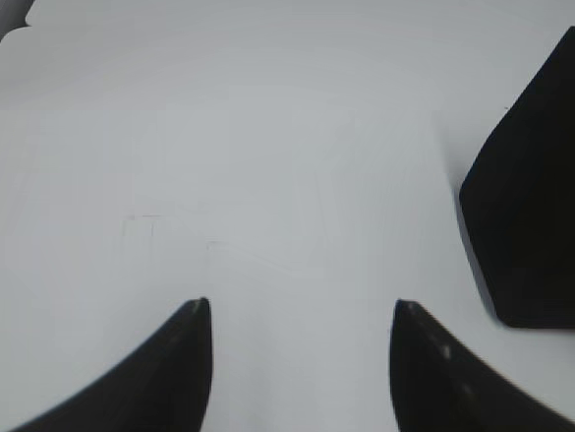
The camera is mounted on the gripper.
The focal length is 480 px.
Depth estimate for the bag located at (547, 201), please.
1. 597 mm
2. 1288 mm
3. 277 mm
3
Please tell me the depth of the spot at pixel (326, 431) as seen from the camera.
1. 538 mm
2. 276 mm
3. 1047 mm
2
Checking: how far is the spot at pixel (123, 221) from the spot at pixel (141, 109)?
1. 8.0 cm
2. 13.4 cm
2
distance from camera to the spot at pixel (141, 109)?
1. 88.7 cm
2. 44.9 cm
2
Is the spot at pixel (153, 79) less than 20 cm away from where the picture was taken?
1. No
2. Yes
1
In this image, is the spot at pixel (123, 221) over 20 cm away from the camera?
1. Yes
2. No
1
